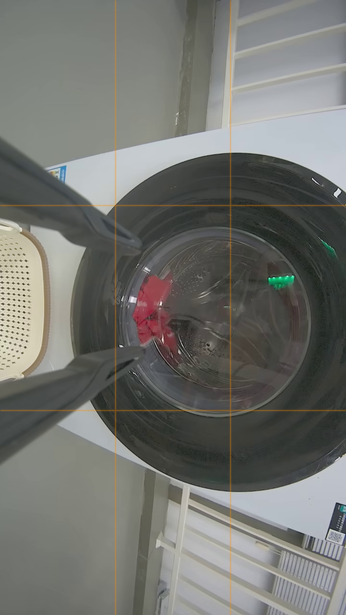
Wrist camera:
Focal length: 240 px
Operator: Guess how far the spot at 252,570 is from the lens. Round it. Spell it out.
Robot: ninety-two centimetres
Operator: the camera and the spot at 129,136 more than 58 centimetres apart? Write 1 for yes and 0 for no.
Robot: 1
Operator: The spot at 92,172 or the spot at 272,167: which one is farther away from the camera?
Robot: the spot at 92,172
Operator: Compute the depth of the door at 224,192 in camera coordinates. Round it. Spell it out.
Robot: thirty-one centimetres
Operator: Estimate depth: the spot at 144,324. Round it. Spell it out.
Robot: forty-two centimetres
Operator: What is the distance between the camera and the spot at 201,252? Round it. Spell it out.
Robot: thirty-eight centimetres
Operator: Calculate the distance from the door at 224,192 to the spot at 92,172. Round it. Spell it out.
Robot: twenty-seven centimetres
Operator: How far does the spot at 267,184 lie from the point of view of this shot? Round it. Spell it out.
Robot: twenty-eight centimetres
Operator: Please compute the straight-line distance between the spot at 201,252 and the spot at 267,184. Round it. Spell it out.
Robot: fourteen centimetres
